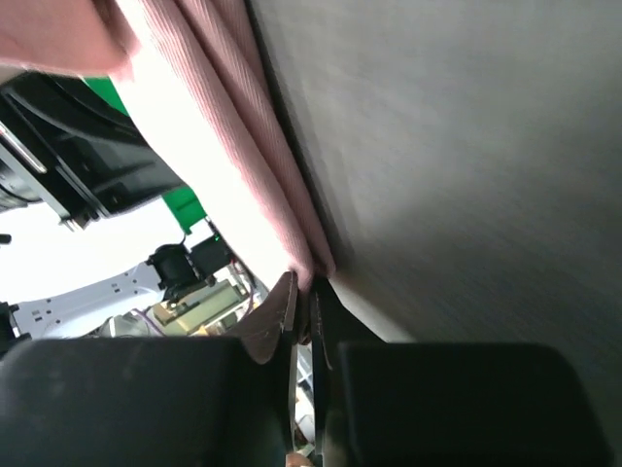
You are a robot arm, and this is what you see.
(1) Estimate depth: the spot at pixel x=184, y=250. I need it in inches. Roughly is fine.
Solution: 27 inches.
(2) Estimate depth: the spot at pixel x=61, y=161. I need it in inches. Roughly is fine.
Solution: 10 inches.
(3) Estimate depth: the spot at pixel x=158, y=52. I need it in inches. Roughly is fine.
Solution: 4 inches.
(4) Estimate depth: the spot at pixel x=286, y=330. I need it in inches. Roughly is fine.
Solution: 4 inches.
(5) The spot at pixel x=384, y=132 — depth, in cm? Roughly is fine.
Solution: 7 centimetres.
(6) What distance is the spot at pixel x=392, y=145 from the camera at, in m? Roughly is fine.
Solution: 0.07 metres.
